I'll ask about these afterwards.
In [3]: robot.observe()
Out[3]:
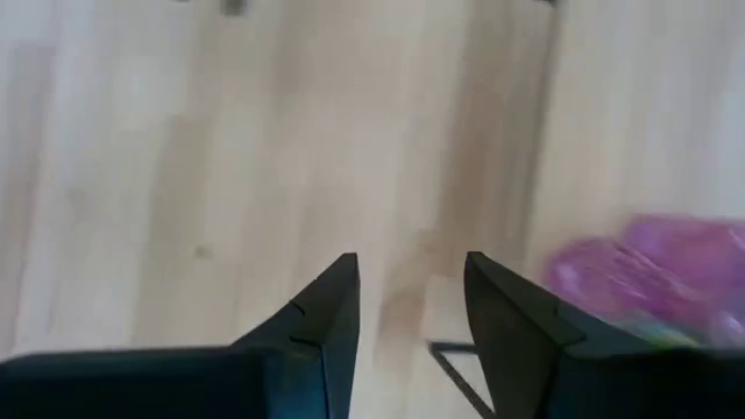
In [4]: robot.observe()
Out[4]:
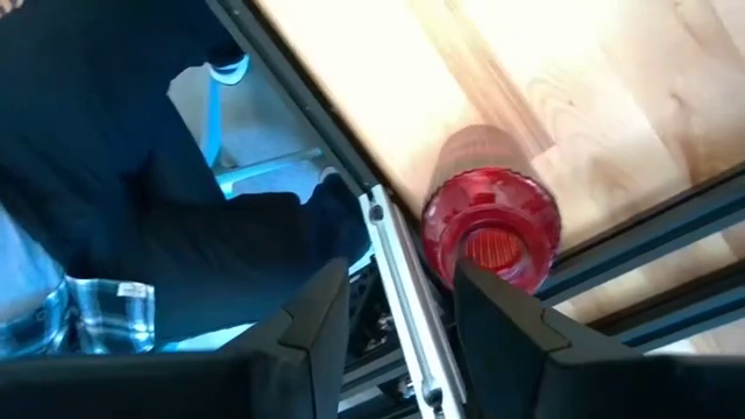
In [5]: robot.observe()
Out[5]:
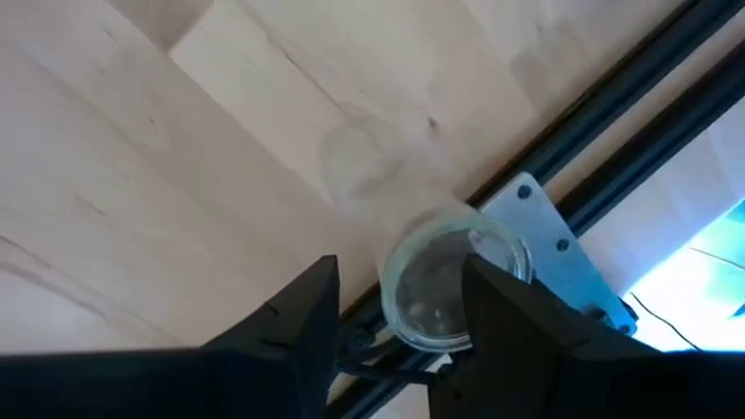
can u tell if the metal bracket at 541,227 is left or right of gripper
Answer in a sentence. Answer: To grasp the metal bracket at 541,227, the jaws have to slide right.
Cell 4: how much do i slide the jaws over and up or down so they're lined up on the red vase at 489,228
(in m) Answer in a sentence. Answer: To center the red vase at 489,228 on the tool axis, the gripper moves 0.030 m right and 0.004 m up.
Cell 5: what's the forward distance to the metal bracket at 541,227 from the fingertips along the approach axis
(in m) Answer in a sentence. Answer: Along the gripper's pointing direction, the metal bracket at 541,227 lies ahead of the fingertips by 0.137 m.
